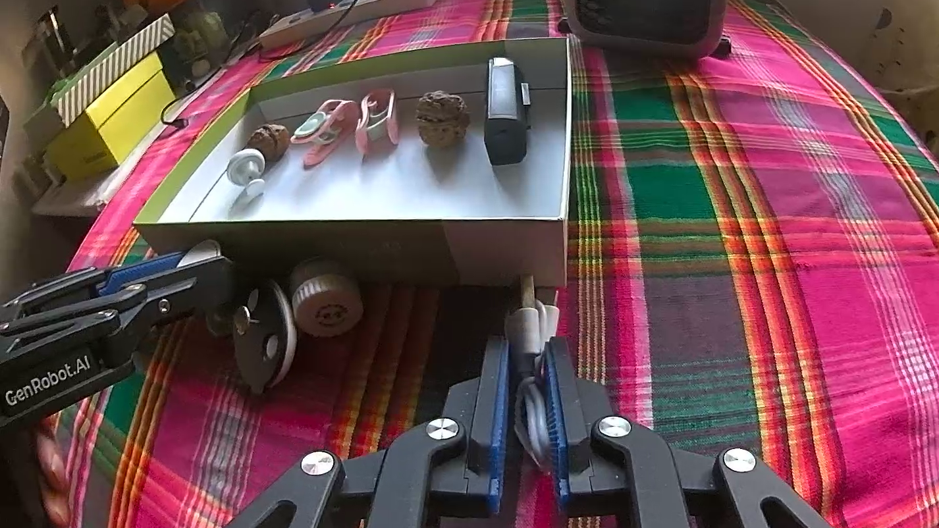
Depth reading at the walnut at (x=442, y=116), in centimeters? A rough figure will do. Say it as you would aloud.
Nineteen centimetres.
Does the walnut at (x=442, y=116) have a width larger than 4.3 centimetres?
No.
